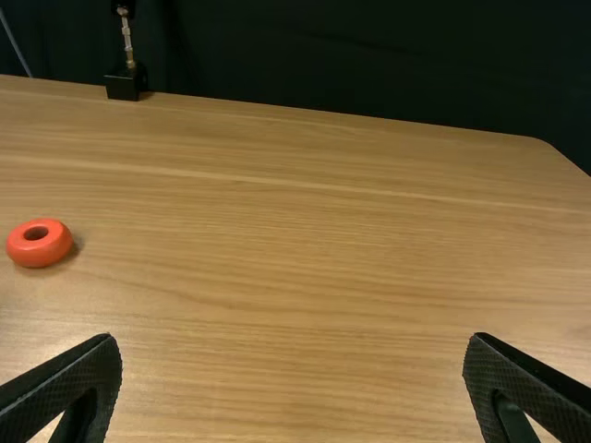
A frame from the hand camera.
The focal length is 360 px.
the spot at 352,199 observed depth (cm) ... 40
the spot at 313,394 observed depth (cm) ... 23
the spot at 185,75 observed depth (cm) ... 66
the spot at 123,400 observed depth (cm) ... 21
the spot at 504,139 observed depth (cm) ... 60
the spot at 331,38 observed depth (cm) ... 61
